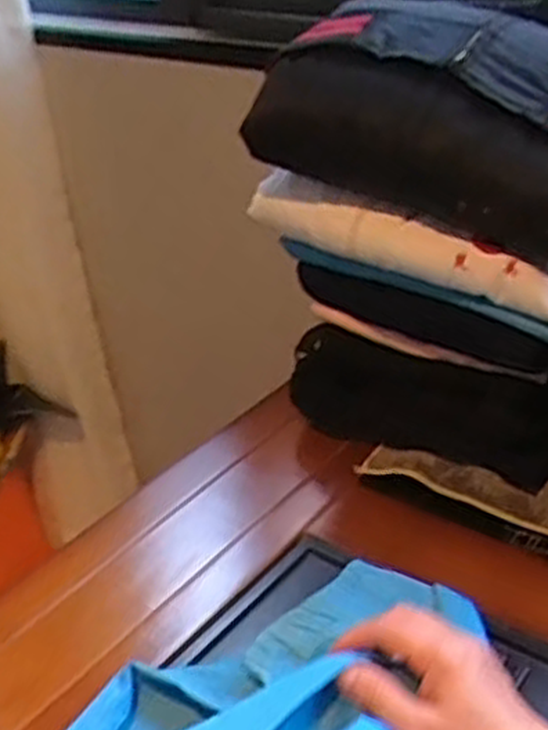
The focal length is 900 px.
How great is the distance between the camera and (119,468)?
3.919ft

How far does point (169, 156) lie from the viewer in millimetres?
977

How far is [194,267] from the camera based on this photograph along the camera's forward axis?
3.599 ft

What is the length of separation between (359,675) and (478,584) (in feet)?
0.615

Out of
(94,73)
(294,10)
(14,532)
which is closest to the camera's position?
(294,10)

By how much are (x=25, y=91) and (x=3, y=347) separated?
35.3 centimetres

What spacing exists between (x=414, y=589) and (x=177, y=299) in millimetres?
647

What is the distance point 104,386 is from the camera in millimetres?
1154

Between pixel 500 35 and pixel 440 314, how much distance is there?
184mm

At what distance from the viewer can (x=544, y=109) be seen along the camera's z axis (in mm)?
526

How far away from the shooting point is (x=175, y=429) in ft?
4.302

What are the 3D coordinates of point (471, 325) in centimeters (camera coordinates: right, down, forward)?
(13.6, -2.7, 61.9)

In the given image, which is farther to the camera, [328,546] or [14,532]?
[14,532]

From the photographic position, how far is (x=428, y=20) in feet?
1.868

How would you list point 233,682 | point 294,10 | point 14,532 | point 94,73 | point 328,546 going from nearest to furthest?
point 233,682 < point 328,546 < point 294,10 < point 94,73 < point 14,532

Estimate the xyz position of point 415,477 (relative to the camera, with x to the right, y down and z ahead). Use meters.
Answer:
(0.110, 0.087, 0.689)

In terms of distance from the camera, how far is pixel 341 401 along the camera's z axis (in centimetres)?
71.8

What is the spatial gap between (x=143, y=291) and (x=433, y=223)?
630 millimetres

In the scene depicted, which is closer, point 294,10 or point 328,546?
point 328,546

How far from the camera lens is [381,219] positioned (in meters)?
0.611

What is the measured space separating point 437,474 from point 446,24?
0.317m

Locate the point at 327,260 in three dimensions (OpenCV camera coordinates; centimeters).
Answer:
(4.0, -7.7, 67.6)

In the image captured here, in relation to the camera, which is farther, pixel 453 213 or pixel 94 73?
pixel 94 73
